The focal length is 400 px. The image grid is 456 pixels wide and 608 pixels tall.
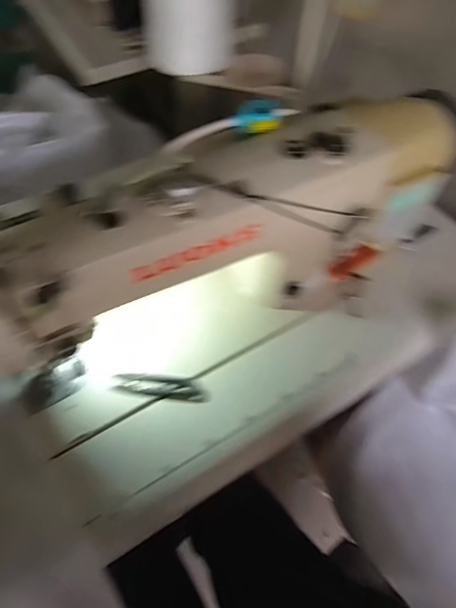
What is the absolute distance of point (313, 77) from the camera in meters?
0.663

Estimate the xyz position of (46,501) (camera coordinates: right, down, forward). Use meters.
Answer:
(-0.185, 0.192, 0.431)

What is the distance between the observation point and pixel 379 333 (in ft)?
1.718

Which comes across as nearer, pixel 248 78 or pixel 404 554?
pixel 404 554

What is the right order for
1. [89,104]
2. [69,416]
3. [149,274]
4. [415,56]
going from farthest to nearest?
1. [89,104]
2. [415,56]
3. [69,416]
4. [149,274]

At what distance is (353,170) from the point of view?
0.399 meters

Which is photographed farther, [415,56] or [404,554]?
[415,56]

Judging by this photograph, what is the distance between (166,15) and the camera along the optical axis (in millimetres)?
636

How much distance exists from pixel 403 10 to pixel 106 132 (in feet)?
2.249

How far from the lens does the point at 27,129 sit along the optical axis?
848 millimetres

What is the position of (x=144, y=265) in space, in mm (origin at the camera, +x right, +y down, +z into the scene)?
(-74, -37, 344)

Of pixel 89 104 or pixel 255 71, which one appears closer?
pixel 255 71

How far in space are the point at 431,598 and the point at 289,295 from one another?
449 mm

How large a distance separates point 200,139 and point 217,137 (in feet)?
0.066

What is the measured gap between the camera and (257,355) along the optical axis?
52.3cm

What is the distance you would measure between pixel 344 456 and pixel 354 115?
52.8cm

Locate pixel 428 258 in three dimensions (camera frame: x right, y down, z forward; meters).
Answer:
(0.289, -0.074, 0.588)

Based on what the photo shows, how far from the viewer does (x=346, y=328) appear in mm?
514

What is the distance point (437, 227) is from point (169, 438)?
0.505m

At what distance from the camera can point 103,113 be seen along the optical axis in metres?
0.873

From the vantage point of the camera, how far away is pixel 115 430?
18.42 inches

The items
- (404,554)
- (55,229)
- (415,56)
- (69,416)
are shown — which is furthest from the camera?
(415,56)

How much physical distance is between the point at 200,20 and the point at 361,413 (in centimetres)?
72.9
